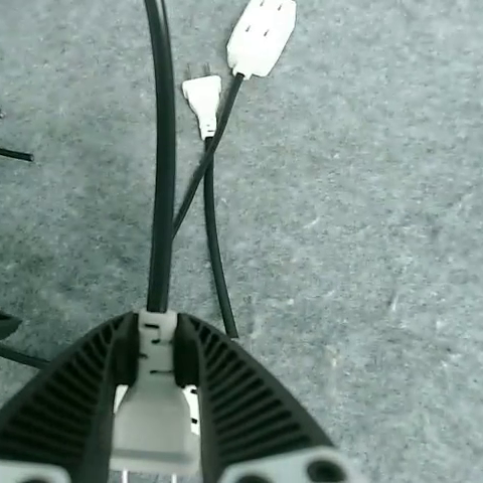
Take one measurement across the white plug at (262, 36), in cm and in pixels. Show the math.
Real size ~ 3.2 cm
Opposite edges: (237, 24), (283, 47)
Apparent size = sqrt((283 - 237)**2 + (47 - 24)**2) = 51 px
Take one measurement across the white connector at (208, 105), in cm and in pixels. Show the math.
Real size ~ 3.3 cm
Opposite edges: (199, 78), (216, 128)
Apparent size = sqrt((216 - 199)**2 + (128 - 78)**2) = 53 px
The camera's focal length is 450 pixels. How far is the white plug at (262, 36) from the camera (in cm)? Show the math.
Distance = focal length * real size / apparent size = 450 * 3.2 / 51 = 28.2 cm
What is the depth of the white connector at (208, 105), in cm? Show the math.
Distance = focal length * real size / apparent size = 450 * 3.3 / 53 = 28.0 cm
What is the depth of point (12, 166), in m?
0.286
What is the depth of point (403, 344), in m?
0.217
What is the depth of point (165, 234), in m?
0.126
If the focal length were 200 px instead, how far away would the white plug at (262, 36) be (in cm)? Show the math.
Distance = focal length * real size / apparent size = 200 * 3.2 / 51 = 12.5 cm
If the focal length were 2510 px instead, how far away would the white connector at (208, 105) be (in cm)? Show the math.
Distance = focal length * real size / apparent size = 2510 * 3.3 / 53 = 156.3 cm
